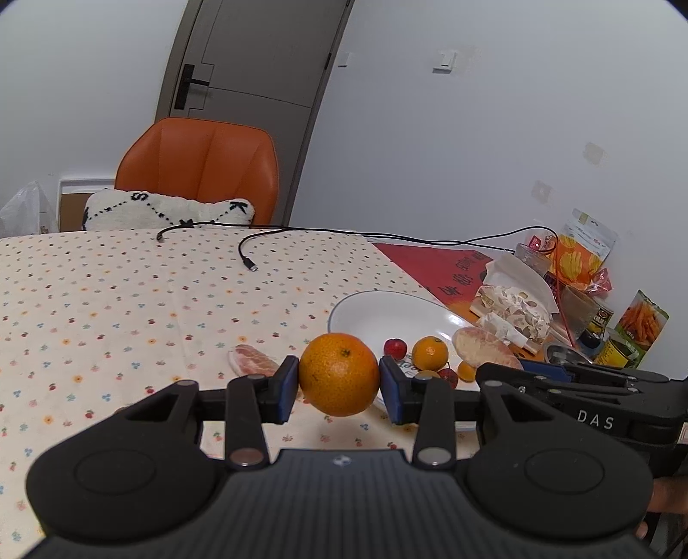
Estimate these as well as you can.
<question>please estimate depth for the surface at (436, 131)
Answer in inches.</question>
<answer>The camera sees the surface at (436, 131) at a depth of 40.4 in.</answer>
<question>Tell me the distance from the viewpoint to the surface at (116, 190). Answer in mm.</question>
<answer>Seen from the camera, the surface at (116, 190) lies at a depth of 657 mm.</answer>
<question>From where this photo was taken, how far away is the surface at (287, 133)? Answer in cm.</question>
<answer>Measured from the camera, the surface at (287, 133) is 162.1 cm away.</answer>
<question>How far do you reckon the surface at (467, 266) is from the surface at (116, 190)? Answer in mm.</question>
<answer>The estimated distance from the surface at (116, 190) to the surface at (467, 266) is 915 mm.</answer>
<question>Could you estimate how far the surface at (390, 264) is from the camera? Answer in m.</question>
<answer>The range from the camera to the surface at (390, 264) is 0.569 m.</answer>
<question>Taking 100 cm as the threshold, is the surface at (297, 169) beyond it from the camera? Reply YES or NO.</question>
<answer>YES</answer>
